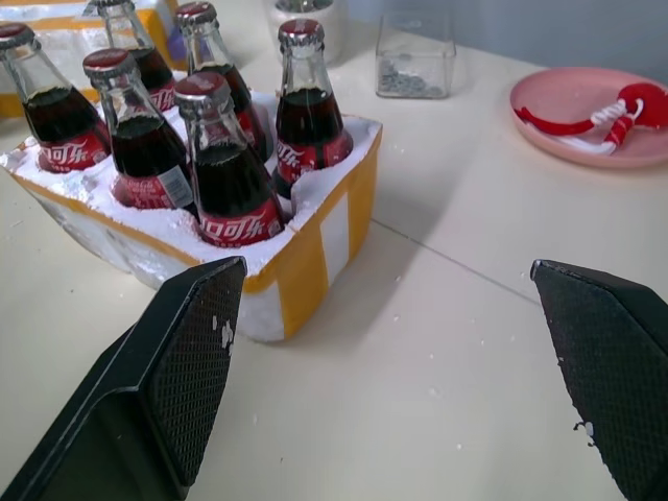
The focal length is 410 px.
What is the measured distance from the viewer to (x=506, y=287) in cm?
33.9

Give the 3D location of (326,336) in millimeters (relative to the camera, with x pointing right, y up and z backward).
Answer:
(-2, -66, -315)

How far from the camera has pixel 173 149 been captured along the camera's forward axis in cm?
27.1

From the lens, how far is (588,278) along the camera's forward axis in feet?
0.264

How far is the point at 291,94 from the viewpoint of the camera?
0.876 ft

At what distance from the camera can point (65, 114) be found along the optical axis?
0.294 m

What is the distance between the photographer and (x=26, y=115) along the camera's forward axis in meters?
0.290

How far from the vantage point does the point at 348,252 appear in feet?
1.093

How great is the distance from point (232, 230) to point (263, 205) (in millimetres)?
23

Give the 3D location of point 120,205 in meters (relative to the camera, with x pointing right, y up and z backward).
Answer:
(-0.141, 0.031, -0.277)

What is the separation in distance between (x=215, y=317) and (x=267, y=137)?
0.280 metres

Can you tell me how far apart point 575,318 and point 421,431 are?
0.211m

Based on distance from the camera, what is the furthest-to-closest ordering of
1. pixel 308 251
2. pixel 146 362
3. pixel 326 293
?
pixel 326 293 > pixel 308 251 > pixel 146 362

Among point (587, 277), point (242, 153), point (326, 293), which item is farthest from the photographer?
point (326, 293)

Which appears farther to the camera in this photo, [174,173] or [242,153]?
[174,173]

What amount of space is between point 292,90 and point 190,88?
0.269 ft

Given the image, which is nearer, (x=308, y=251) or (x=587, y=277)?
(x=587, y=277)

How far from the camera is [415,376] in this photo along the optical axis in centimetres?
29.2

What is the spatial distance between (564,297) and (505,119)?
474 millimetres

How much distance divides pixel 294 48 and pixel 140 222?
0.145 metres

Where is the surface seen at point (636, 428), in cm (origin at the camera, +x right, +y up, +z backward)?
(4.9, -2.8, -6.5)

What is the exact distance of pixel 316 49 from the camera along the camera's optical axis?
0.252 metres

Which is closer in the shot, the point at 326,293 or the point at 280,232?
the point at 280,232
